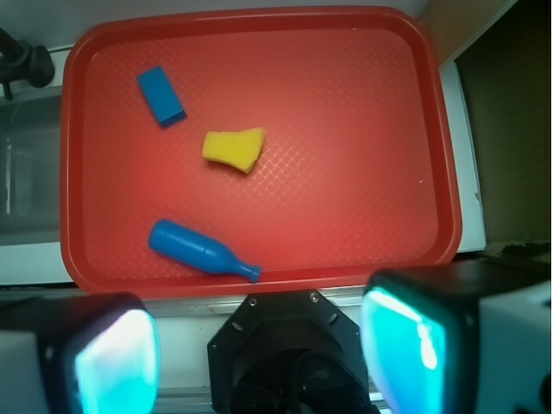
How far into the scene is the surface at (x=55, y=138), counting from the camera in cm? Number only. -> 30.9
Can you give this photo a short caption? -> Toy objects on a red tray
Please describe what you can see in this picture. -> A red tray next to a sink holds a blue block, an irregular yellow piece and a blue bottle-shaped object, with my gripper's fingers at the bottom of the view.
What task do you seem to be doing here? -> I seem to be getting ready to pick up or move objects on a tray, though nothing is in my gripper yet.
